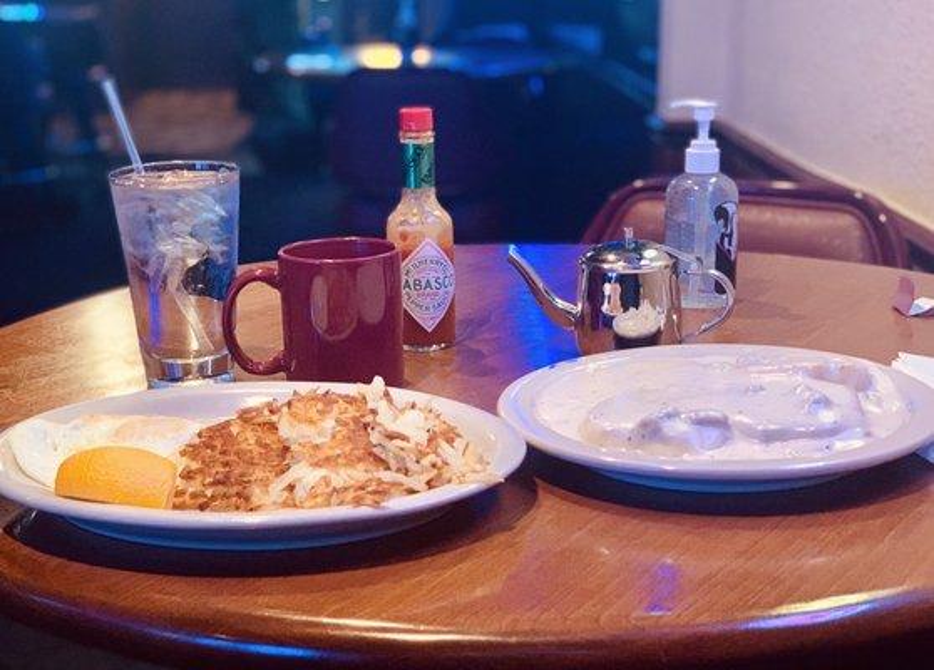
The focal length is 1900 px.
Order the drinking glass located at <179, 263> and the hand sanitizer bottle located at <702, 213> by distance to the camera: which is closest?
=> drinking glass
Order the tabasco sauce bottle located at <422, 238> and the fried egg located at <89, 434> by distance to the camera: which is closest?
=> fried egg
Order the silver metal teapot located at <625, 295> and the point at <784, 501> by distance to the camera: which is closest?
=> point at <784, 501>
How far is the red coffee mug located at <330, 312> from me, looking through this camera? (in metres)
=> 1.257
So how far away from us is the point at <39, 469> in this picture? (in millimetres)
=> 1102
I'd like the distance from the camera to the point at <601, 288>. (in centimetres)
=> 134.6
